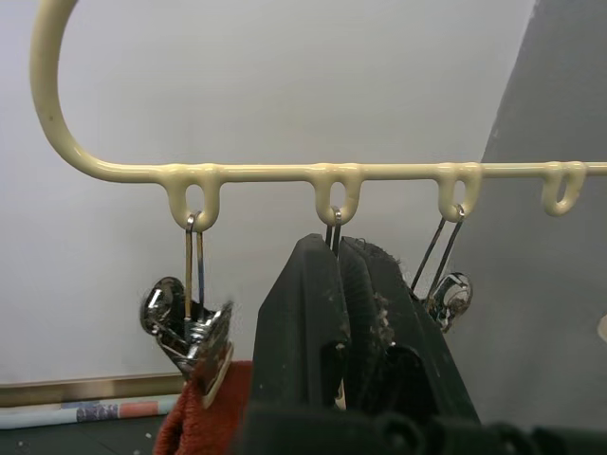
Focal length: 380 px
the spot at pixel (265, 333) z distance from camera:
66 mm
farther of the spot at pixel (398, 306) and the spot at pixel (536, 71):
the spot at pixel (536, 71)
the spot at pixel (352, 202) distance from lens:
130 mm
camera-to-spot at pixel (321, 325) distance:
64 mm
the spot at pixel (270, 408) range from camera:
50 mm
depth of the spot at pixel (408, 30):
628 mm
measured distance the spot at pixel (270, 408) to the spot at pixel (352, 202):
89 mm
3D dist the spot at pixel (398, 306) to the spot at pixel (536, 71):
765 mm
